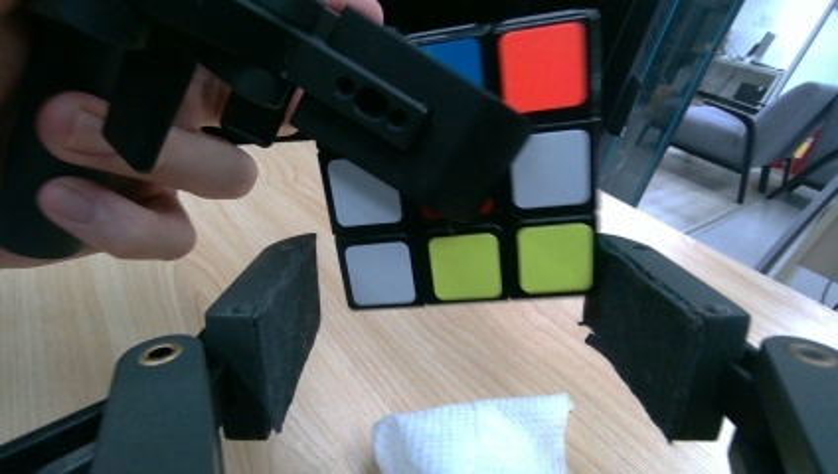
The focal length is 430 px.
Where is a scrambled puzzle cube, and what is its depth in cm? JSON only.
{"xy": [419, 259], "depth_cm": 8.4}
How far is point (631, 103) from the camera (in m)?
1.360
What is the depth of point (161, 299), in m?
0.245
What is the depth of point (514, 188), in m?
0.078
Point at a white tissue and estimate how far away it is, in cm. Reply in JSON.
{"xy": [499, 435], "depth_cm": 20.1}
